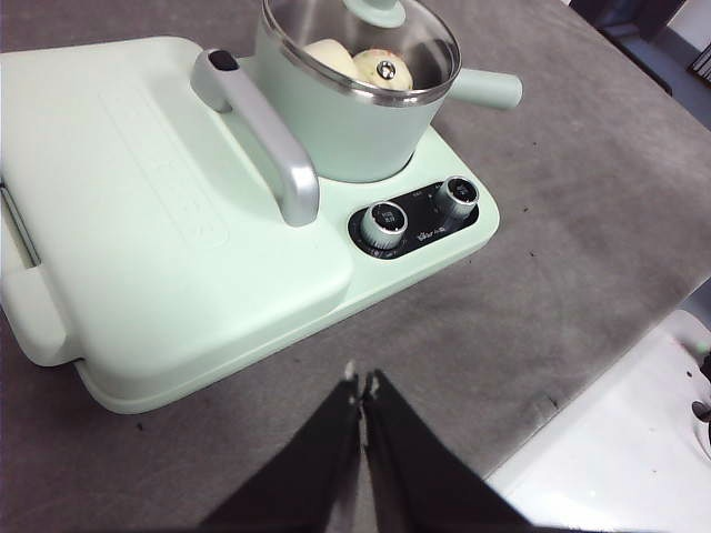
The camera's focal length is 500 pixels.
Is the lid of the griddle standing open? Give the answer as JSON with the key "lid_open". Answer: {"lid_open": "no"}
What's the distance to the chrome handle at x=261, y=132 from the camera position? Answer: 31.8 cm.
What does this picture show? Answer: A pale green countertop cooking appliance with a closed griddle lid and a glass-lidded pot sits on a dark grey surface, with a blurry dark gripper in the foreground.
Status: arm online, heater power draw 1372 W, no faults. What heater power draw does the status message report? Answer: The reported heater power draw is 1372 W.
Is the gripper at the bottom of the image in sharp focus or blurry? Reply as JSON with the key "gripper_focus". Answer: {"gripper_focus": "blurry"}
